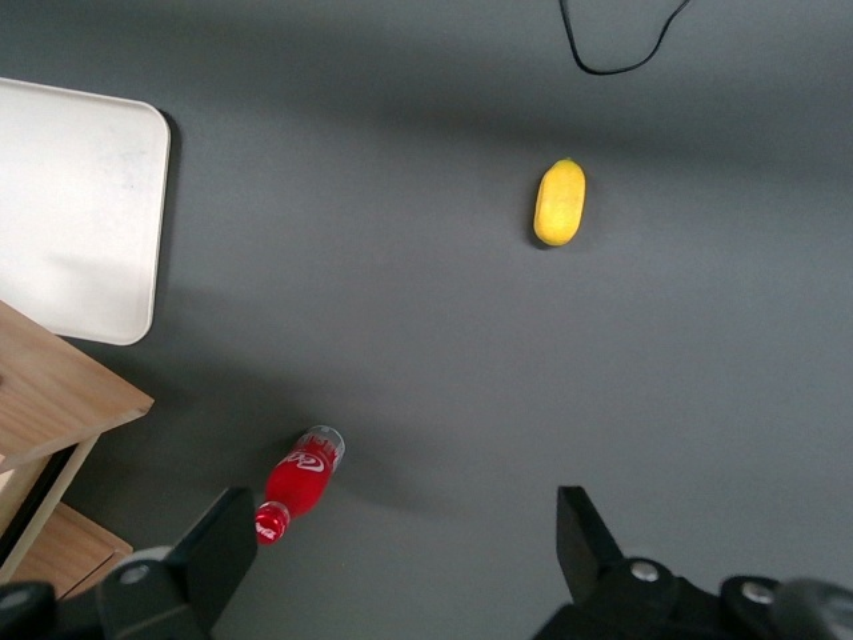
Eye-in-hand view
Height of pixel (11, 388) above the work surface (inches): 10
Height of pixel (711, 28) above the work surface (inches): 0
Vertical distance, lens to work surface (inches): 23
